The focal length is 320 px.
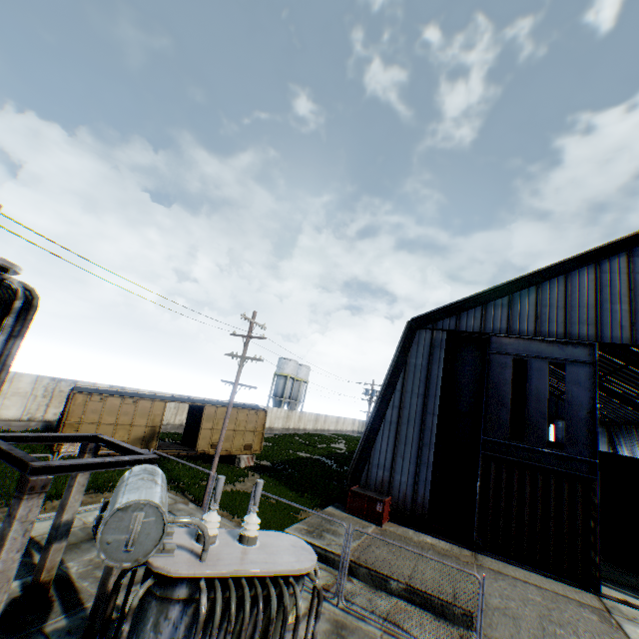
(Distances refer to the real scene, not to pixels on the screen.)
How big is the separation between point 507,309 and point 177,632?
1883cm

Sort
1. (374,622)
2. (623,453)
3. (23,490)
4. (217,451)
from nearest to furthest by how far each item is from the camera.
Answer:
(23,490) → (374,622) → (217,451) → (623,453)

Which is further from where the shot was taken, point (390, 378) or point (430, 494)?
point (390, 378)

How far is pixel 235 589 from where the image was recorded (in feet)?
16.0

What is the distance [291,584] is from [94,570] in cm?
715

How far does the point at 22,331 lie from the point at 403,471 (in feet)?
56.7

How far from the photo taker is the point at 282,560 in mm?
5332

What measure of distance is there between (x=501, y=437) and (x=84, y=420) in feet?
74.3

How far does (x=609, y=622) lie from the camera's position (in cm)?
1080

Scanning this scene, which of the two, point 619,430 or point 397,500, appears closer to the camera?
point 397,500

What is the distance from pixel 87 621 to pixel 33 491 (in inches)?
138

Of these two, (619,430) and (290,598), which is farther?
(619,430)

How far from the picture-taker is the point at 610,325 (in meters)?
15.6

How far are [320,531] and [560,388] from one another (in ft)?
170

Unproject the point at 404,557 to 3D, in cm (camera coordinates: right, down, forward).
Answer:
(334, 933, 1252)

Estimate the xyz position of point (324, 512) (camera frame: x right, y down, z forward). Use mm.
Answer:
(271, 9529, 15758)

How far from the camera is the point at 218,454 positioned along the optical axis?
1539cm

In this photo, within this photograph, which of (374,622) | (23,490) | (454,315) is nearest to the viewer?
(23,490)

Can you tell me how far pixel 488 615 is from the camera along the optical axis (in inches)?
403

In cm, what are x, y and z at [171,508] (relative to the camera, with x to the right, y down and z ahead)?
(-637, 813, 1373)

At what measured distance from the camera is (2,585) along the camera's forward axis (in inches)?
195

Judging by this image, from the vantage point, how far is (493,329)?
696 inches

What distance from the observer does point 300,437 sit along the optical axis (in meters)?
48.7
